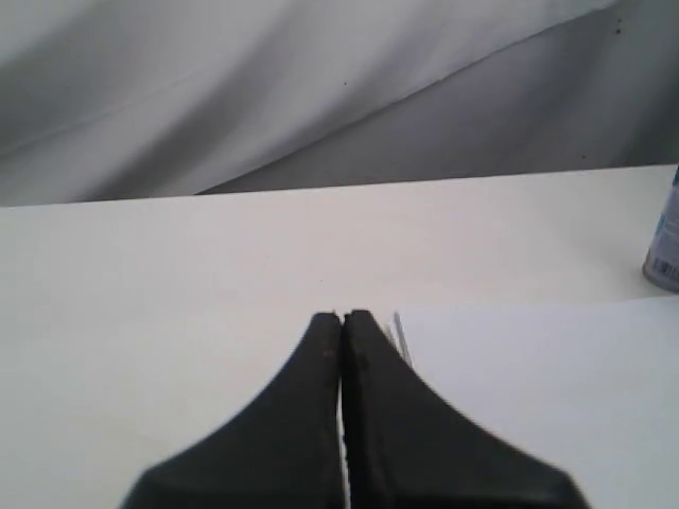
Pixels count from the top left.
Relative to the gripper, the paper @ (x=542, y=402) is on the right.
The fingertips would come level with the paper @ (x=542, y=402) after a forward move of 8.5 in.
